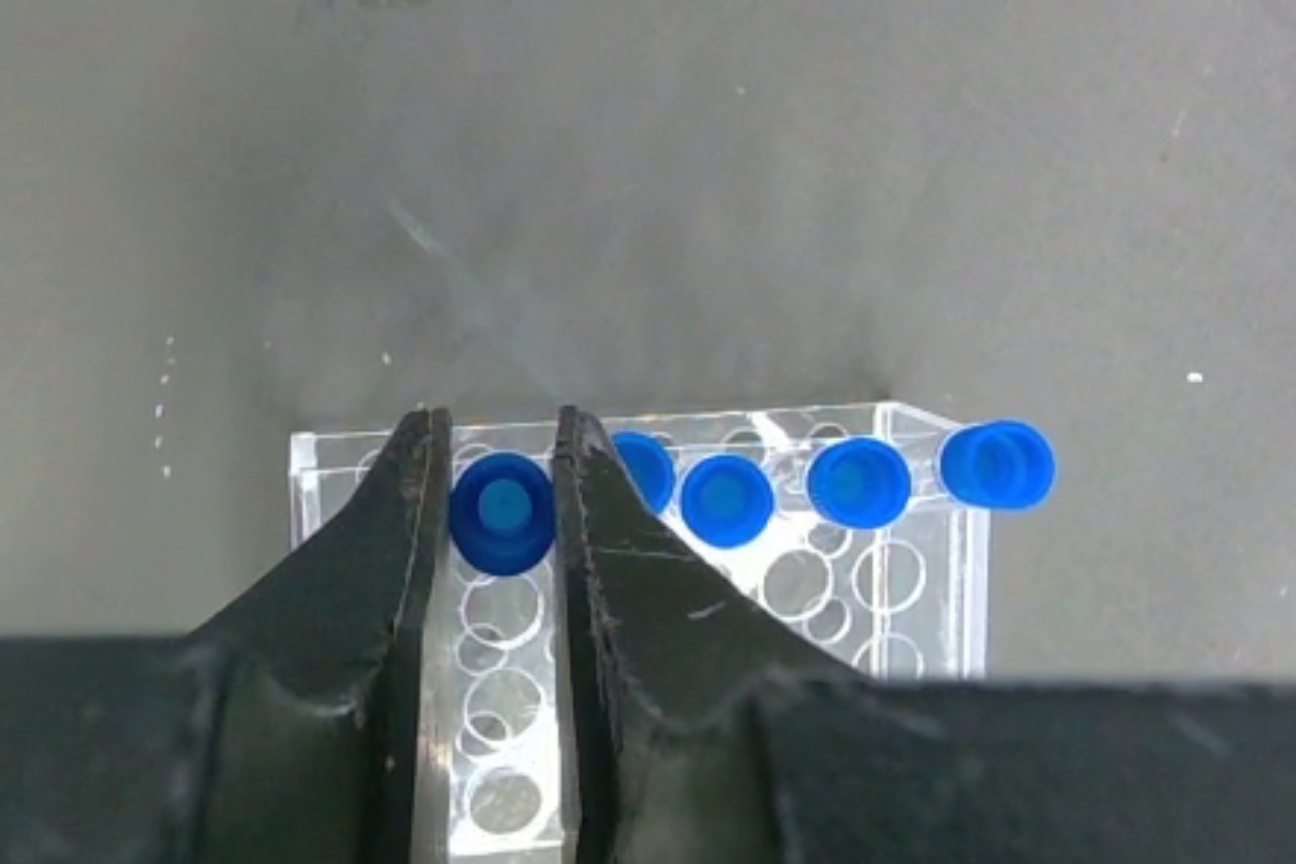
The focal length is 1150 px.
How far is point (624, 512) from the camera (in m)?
0.107
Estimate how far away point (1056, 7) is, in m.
0.250
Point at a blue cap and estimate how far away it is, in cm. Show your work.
Location: (859, 477)
Edge pixels: (806, 483), (909, 483)
Apparent span = 909 - 806 = 103 px
Physical span ≈ 1.4 cm
Distance = focal length × physical span / apparent span = 1150 × 1.4 / 103 = 15.6 cm
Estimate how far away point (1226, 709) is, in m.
0.033
